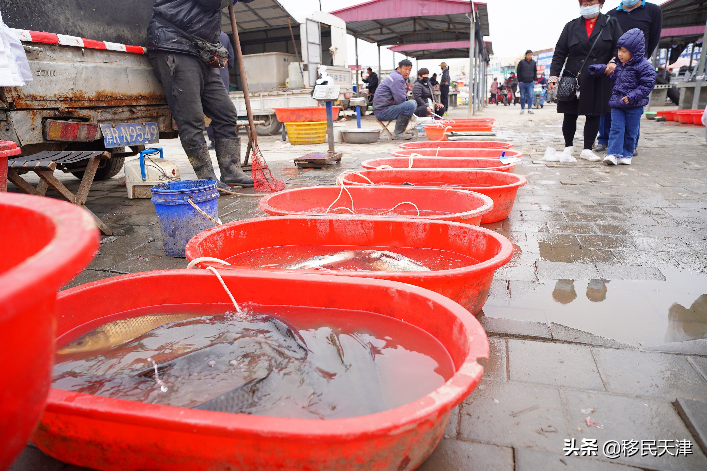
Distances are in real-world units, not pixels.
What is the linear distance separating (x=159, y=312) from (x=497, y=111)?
69.0 feet

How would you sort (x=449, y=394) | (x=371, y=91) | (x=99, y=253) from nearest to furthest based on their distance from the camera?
(x=449, y=394) < (x=99, y=253) < (x=371, y=91)

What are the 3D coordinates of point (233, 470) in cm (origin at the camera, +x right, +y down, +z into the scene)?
(-31, 61, 109)

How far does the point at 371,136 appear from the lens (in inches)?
368

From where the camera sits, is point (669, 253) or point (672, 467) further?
point (669, 253)

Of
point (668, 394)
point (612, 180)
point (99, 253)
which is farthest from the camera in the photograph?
point (612, 180)

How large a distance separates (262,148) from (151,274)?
7.97 meters

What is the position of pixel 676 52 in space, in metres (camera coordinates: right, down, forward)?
(16.38, -9.30, 21.41)

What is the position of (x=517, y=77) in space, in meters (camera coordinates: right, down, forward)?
(5.57, -5.35, 14.29)

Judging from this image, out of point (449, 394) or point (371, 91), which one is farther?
point (371, 91)

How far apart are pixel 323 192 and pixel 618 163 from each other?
15.5 feet

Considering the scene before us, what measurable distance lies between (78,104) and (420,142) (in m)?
4.38

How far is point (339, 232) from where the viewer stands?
9.02 feet

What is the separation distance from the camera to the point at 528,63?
1373 centimetres

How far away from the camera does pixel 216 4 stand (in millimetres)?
4051

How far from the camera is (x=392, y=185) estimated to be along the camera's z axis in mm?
3600

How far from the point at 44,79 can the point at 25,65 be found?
29 cm

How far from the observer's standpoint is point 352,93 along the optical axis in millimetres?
16594

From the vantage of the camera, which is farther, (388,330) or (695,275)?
(695,275)

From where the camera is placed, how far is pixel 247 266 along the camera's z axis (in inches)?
102

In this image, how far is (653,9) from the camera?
19.2ft

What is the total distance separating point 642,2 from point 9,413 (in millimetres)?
7796

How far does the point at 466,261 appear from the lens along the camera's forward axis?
8.16ft
